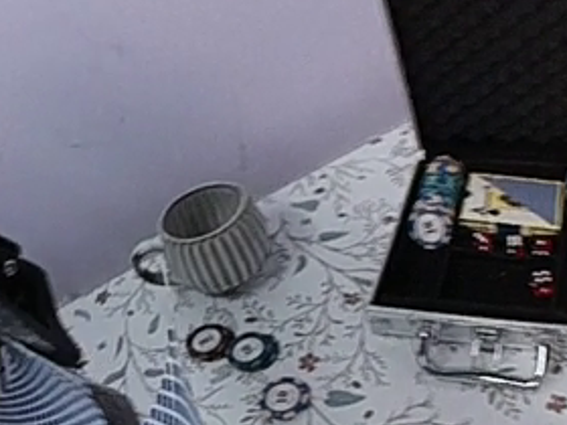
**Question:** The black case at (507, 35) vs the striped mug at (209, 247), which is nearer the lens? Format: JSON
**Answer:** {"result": "black case"}

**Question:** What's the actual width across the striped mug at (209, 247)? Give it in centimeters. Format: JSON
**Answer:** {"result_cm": 12.5}

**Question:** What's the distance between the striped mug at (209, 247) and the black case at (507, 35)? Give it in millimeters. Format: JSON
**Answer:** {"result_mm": 321}

